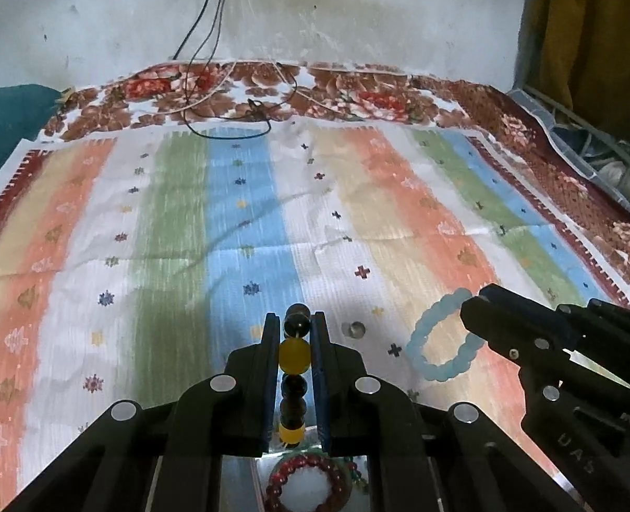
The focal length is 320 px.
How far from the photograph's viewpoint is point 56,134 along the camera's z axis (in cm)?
58.4

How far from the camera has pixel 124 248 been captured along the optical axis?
39.0 centimetres

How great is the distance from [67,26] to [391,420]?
3.807 feet

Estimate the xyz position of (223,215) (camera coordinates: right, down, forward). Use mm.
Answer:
(-137, -61, 465)

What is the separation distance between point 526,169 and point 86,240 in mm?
1093

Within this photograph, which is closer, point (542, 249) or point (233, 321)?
point (233, 321)

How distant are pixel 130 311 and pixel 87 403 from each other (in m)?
0.123

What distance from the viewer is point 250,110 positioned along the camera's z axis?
2.423 feet

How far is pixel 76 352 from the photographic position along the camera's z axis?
271 mm

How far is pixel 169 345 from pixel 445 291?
355mm

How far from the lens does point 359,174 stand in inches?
23.38

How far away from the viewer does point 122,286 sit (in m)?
0.346

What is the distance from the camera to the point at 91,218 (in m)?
0.419

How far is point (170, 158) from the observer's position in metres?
0.559

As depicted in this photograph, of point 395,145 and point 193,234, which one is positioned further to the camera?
point 395,145

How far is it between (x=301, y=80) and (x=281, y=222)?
584 mm

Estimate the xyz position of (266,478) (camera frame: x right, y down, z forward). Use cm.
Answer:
(-3.9, 19.5, 22.9)

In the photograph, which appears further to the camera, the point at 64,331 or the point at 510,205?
the point at 510,205

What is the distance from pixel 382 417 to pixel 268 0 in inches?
40.47

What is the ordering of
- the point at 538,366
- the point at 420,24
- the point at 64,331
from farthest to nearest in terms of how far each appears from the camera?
the point at 420,24 > the point at 64,331 > the point at 538,366

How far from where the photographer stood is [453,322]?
379 mm

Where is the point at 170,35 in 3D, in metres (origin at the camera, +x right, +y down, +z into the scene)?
(-0.418, -0.651, 0.712)

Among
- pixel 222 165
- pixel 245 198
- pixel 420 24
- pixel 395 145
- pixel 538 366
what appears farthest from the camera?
pixel 420 24
